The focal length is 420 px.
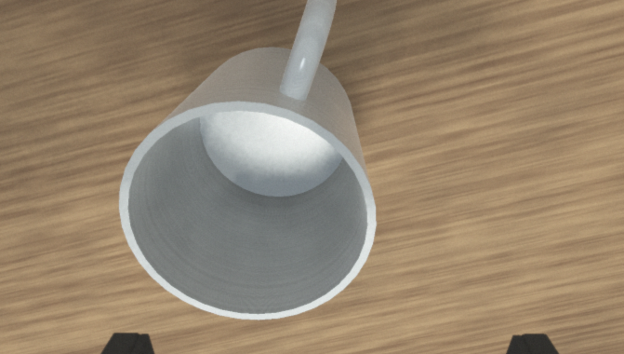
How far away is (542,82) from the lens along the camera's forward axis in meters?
0.23

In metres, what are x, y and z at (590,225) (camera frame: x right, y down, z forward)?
(0.184, 0.032, 0.265)

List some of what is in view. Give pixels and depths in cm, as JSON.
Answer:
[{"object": "mug", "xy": [256, 183], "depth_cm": 25.1}]

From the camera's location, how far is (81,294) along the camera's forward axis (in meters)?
0.29

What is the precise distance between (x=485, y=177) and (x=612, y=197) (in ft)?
0.28

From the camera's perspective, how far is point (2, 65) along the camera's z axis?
0.23 m

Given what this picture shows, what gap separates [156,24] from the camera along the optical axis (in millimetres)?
217

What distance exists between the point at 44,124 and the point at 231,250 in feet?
0.45

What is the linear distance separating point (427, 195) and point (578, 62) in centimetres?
10.9

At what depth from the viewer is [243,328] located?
0.31m

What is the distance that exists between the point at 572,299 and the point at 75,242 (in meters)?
0.35

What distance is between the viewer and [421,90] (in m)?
0.23

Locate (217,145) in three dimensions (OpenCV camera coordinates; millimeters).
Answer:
(-54, -18, 241)

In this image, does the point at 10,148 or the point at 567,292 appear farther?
the point at 567,292

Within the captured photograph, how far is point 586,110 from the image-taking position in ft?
0.76

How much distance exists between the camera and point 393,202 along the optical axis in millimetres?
260
